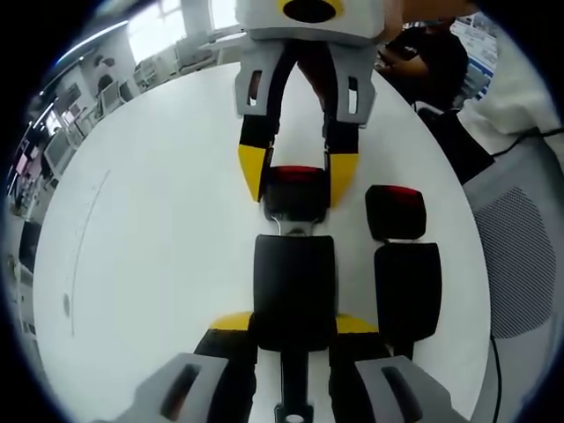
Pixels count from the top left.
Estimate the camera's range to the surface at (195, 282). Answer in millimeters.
Close to 132 millimeters.
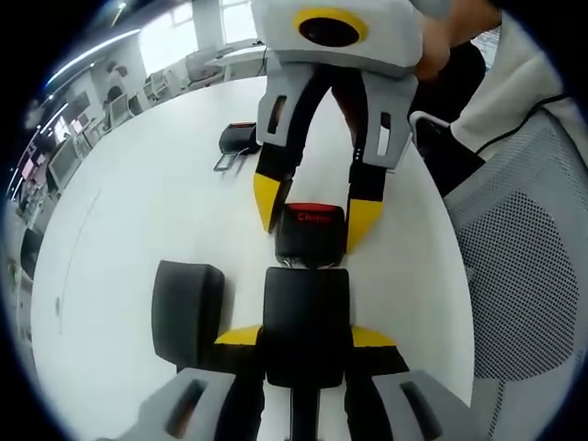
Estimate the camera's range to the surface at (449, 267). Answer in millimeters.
Close to 144 millimeters.
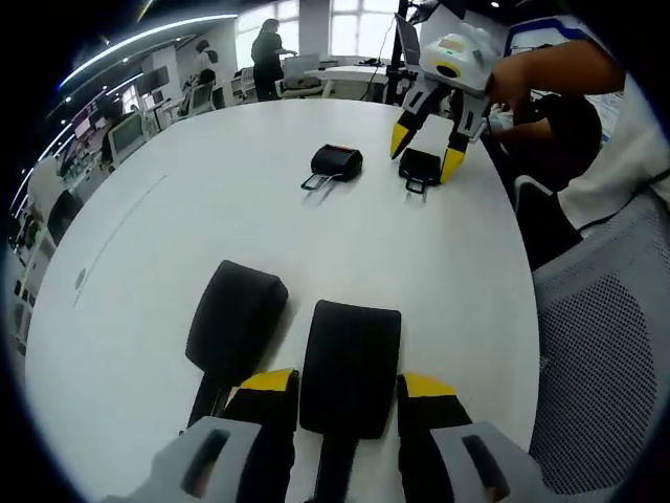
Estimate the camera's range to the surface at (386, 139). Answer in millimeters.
Close to 304 millimeters.
